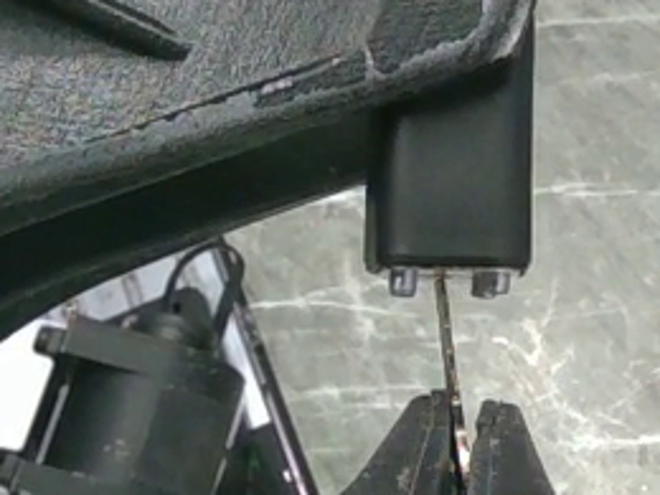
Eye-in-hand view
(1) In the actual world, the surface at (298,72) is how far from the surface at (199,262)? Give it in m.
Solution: Around 0.469 meters
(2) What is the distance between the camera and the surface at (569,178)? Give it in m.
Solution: Around 0.559 meters
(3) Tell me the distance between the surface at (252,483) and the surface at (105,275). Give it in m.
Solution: Around 0.375 meters
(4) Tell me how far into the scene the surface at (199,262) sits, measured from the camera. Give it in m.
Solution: Around 0.580 meters
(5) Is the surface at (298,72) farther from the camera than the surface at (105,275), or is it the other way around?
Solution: The surface at (105,275)
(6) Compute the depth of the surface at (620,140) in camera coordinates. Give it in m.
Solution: Around 0.561 meters
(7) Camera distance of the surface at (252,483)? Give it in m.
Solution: Around 0.523 meters
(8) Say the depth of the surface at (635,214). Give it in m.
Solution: Around 0.542 meters
